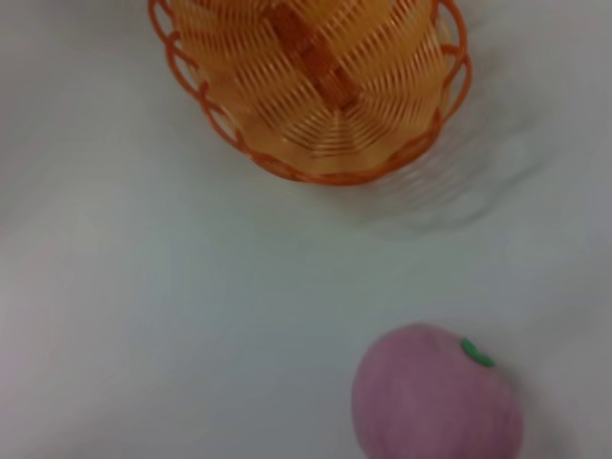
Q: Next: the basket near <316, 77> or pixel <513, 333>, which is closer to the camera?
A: pixel <513, 333>
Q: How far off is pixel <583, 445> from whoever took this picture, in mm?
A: 237
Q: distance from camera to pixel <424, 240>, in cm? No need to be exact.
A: 27
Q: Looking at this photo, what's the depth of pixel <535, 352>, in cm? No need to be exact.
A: 25
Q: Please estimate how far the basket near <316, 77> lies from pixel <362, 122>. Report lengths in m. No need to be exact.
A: 0.04
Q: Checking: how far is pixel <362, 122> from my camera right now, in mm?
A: 286
